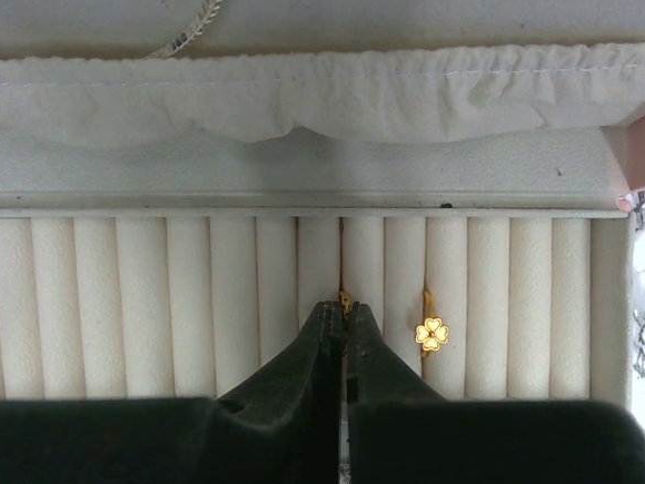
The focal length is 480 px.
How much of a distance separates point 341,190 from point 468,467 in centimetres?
11.2

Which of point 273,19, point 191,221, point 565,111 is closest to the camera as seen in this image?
point 273,19

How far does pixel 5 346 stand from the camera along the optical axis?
0.156 m

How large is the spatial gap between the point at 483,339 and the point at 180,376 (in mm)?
95

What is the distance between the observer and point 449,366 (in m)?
0.147

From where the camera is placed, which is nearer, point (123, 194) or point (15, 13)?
point (15, 13)

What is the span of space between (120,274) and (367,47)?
107 mm

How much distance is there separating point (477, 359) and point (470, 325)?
11 mm

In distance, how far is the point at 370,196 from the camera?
0.138 m

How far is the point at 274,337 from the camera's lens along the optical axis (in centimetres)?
15.2

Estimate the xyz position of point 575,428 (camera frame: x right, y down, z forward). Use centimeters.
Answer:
(1.7, 1.2, 3.0)

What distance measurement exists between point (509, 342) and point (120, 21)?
132 millimetres

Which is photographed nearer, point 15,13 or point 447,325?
point 15,13

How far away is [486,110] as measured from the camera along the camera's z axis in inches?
3.94

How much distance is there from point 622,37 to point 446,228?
7.4cm

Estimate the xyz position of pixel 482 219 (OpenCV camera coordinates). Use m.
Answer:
(0.050, -0.007, 0.146)

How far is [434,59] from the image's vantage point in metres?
0.087

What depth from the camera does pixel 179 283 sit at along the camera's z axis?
153mm

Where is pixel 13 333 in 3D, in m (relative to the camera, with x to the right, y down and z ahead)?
(-0.095, 0.028, 0.156)

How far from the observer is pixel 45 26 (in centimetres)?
8.5

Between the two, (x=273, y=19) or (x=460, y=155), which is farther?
(x=460, y=155)

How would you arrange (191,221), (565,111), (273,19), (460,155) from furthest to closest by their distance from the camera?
(191,221)
(460,155)
(565,111)
(273,19)

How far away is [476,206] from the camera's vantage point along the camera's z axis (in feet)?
0.447
